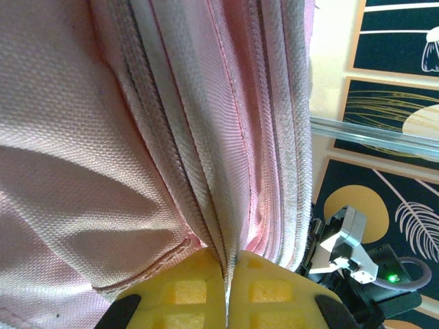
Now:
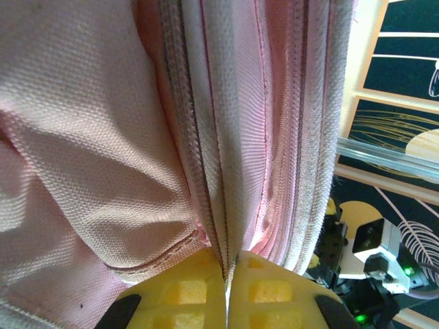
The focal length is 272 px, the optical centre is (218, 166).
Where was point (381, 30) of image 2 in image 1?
[366, 4]
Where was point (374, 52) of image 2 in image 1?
[361, 29]
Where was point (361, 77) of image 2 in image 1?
[350, 57]
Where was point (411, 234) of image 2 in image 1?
[412, 215]
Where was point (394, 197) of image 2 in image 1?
[393, 178]
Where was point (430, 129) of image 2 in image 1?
[426, 105]
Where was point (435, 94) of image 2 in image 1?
[428, 69]
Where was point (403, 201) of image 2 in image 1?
[402, 182]
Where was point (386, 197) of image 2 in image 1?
[385, 178]
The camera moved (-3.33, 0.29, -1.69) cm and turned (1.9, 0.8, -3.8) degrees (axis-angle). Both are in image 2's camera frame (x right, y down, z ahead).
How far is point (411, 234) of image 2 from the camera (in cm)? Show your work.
Match in image 1: (412, 215)
Lens distortion: small
With the camera's turn undone = (412, 215) rotated by (-1.9, -0.8, 3.8) degrees = (404, 236)
Shift in x = 404 - 411 = -7 px, too small to triangulate
Estimated depth ≈ 78.4 cm
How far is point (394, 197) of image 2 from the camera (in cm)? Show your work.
Match in image 1: (393, 178)
Lens distortion: small
With the camera's turn undone = (393, 178) rotated by (-1.9, -0.8, 3.8) degrees = (387, 198)
Shift in x = 387 - 394 = -7 px, too small to triangulate
Estimated depth ≈ 83.6 cm
